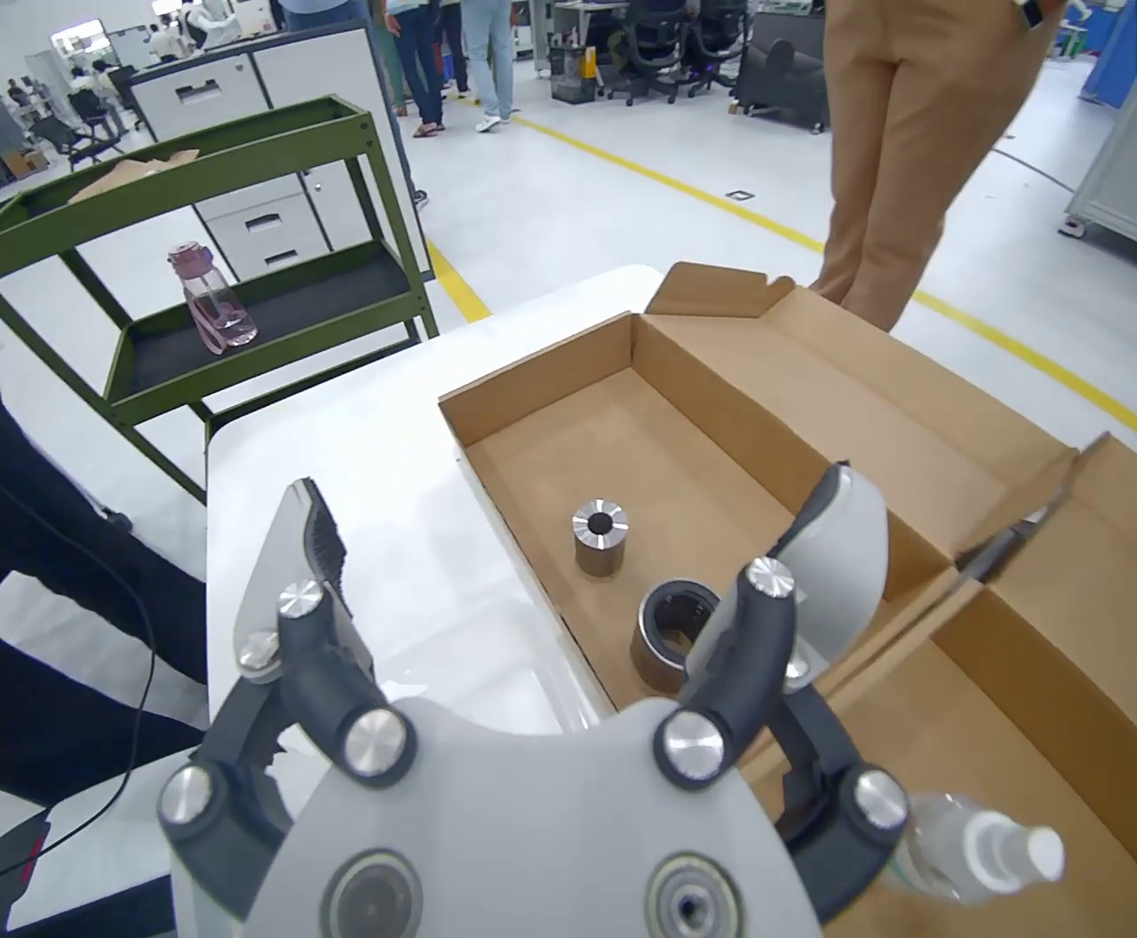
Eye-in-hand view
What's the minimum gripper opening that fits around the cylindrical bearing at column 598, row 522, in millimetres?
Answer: 35 mm
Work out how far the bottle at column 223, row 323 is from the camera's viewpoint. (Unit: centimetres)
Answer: 88.8 cm
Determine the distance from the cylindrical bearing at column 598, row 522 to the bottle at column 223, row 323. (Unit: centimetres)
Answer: 99.6 cm
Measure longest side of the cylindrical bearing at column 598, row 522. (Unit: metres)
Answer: 0.058 m
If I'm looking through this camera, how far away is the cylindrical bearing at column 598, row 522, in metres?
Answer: 0.303 m
